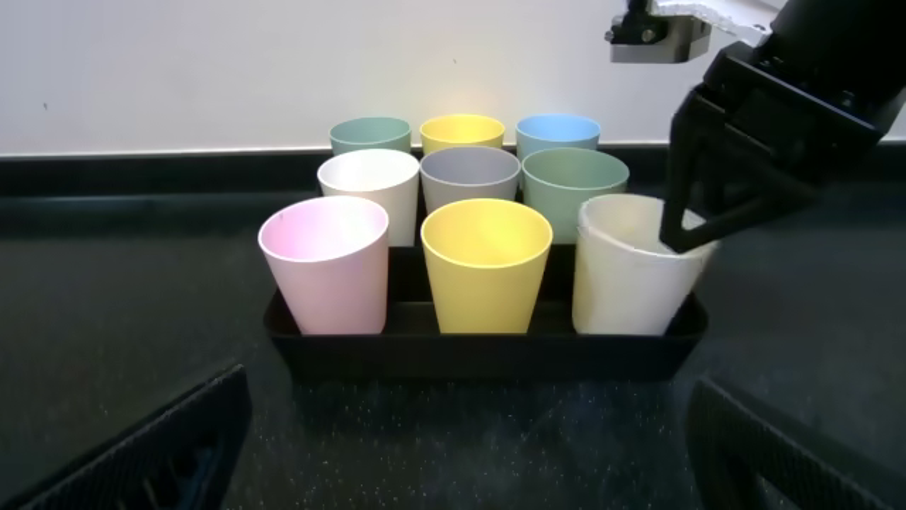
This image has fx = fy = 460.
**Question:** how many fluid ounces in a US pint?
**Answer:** There are 16 US fluid ounces in a US pint.

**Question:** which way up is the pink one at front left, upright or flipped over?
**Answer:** It's upright, with its open end facing up.

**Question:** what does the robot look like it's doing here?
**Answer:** It's picking up or placing a cup in a set arranged on a tray.

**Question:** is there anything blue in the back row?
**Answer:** Yes, there is.

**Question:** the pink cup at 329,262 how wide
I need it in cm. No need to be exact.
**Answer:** 7 cm

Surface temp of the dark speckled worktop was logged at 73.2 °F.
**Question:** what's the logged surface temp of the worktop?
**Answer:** 73.2 °F

